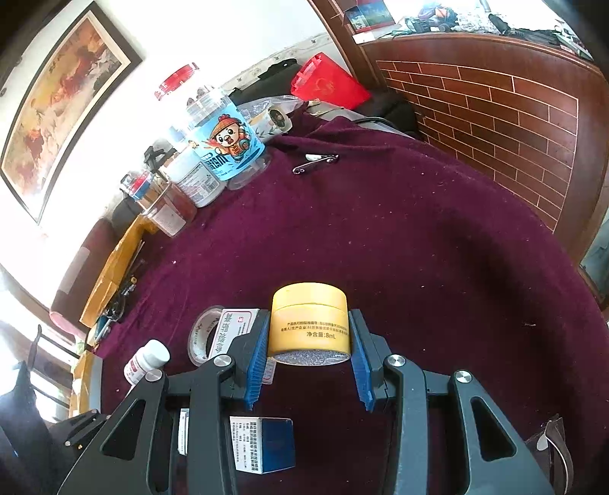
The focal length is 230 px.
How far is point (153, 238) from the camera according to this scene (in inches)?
19.68

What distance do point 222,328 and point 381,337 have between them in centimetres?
11.0

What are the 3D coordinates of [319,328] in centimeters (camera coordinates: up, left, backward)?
(-3.1, -0.6, -9.8)

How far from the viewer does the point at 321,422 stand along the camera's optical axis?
0.117 meters

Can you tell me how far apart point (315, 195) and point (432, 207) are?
13.0 cm

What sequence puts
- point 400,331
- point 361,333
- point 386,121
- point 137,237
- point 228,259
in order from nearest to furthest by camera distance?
1. point 361,333
2. point 400,331
3. point 228,259
4. point 386,121
5. point 137,237

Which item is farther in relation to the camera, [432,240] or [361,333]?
[432,240]

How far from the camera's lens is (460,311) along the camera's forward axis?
0.381ft

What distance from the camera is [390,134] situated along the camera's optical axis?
8.72 inches

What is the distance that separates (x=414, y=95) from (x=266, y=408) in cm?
111.0

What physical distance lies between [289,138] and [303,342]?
321 mm

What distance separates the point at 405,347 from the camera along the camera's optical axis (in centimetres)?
12.3

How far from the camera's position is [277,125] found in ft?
1.274

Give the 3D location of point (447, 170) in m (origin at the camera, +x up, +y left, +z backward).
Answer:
(0.071, -0.116, -0.156)

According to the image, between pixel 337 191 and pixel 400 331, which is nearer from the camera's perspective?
pixel 400 331

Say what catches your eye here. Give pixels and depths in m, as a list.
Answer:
- yellow jar (309, 324): 0.099 m

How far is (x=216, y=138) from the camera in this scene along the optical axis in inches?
11.80

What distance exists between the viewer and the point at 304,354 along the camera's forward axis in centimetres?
10.0
